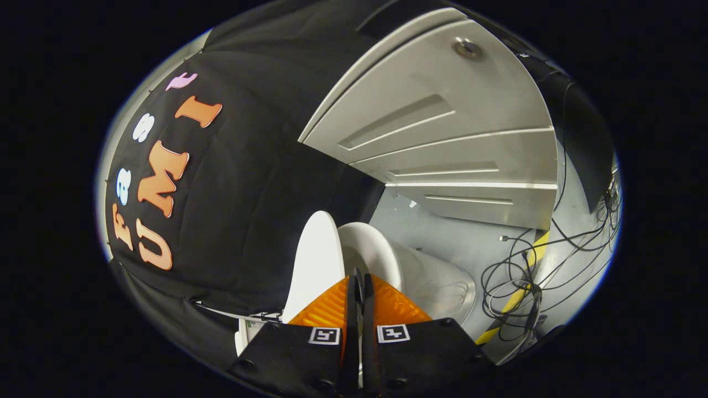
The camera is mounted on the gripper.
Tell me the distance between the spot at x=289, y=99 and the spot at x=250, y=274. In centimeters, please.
148.8 centimeters
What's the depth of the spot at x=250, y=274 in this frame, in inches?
42.9 inches
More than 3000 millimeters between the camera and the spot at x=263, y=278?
no
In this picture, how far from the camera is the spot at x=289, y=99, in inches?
36.4 inches
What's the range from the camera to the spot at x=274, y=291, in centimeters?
124.4 centimeters
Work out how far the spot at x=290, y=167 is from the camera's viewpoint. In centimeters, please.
108.0 centimeters
